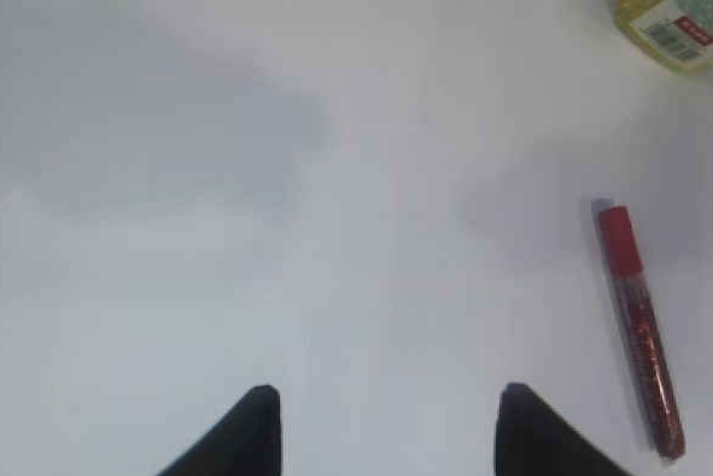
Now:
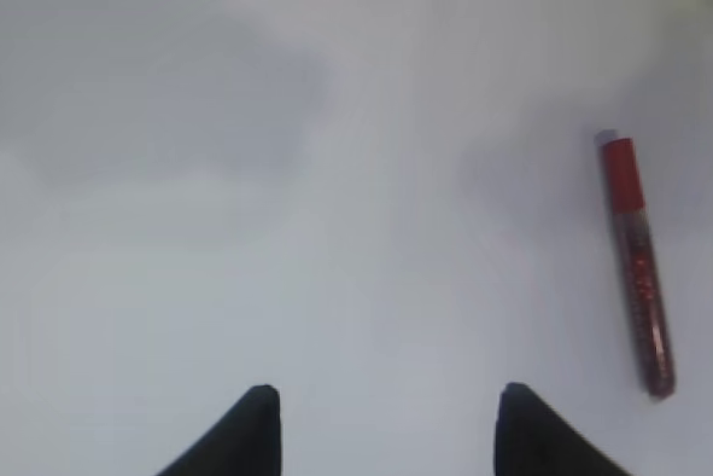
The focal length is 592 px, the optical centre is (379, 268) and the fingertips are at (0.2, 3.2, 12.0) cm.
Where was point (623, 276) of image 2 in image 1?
[626, 336]
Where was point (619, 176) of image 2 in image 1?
[617, 242]
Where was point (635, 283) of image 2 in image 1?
[638, 345]
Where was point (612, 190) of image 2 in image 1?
[610, 254]
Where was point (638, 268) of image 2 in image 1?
[641, 331]
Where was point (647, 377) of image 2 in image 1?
[656, 437]
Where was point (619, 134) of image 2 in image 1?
[615, 202]
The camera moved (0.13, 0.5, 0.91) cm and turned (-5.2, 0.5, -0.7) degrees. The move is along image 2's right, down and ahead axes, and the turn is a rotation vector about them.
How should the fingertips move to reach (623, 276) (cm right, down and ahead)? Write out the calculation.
Same point in image 1: (626, 336)
Lens distortion: small, but the parallax is too slight for a reliable depth
Estimated depth: about 28.5 cm
Right of the camera = (x - centre x) * depth / focal length = (623 - 379) * 28.5 / 592 = 11.7 cm
Down from the camera = (y - centre y) * depth / focal length = (276 - 268) * 28.5 / 592 = 0.4 cm
Offset = (right, down, depth) - fingertips = (11.7, 0.4, 28.5) - (0.2, 3.2, 12.0) = (11.5, -2.8, 16.5) cm
Between the fingers? no
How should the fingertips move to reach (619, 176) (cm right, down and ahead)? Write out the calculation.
Same point in image 1: (617, 242)
Lens distortion: small, but the parallax is too slight for a reliable depth
Estimated depth: about 27.0 cm
Right of the camera = (x - centre x) * depth / focal length = (619 - 379) * 27.0 / 592 = 10.9 cm
Down from the camera = (y - centre y) * depth / focal length = (176 - 268) * 27.0 / 592 = -4.2 cm
Offset = (right, down, depth) - fingertips = (10.9, -4.2, 27.0) - (0.2, 3.2, 12.0) = (10.7, -7.4, 15.0) cm
Between the fingers? no
